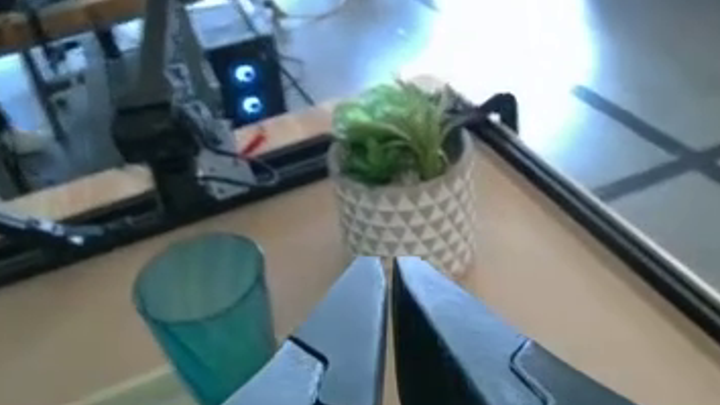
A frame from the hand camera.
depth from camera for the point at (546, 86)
297 cm
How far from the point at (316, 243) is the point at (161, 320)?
35 cm
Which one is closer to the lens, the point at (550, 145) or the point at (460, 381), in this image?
the point at (460, 381)
